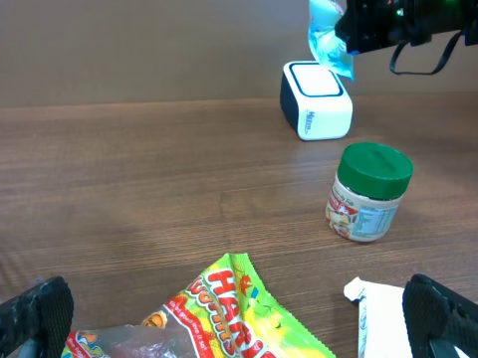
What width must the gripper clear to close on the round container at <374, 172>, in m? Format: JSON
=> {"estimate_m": 0.062}
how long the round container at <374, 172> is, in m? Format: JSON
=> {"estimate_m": 0.099}
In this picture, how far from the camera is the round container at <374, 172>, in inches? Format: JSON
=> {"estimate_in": 11.5}
